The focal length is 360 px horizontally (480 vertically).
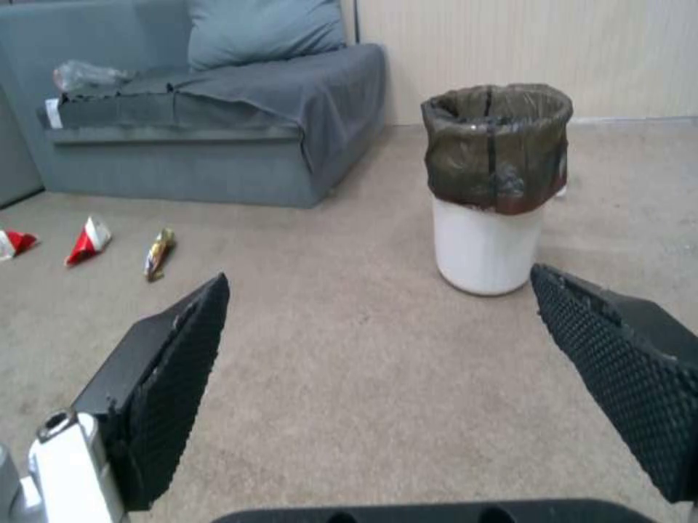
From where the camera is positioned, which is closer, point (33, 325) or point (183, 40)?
point (33, 325)

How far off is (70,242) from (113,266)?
327 mm

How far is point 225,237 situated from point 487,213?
2.466ft

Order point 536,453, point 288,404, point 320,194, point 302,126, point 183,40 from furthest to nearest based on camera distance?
point 183,40, point 320,194, point 302,126, point 288,404, point 536,453

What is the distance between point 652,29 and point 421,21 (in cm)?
85.1

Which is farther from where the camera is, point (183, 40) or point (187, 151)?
point (183, 40)

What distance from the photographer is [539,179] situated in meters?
0.60

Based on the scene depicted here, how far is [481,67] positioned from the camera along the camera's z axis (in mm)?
1551

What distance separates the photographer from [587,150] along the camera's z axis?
124.4 cm

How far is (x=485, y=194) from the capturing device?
2.032 ft

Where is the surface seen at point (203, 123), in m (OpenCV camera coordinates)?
(-0.463, -0.350, 1.146)

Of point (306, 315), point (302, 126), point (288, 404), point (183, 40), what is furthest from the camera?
point (183, 40)

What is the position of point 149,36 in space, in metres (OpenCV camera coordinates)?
(-1.061, -0.933, 1.900)

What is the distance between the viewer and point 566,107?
603 millimetres

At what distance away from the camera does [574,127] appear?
1.45 metres

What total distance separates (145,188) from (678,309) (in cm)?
165.3

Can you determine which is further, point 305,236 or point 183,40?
point 183,40

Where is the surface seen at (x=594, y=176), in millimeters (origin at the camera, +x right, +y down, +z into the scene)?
(761, -209, 1082)

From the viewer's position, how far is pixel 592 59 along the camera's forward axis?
138.7 centimetres

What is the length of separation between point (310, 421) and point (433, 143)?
0.43 meters

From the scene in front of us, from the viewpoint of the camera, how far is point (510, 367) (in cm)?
57.9

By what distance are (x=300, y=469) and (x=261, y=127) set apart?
801 millimetres

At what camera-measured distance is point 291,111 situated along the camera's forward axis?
1.00 metres
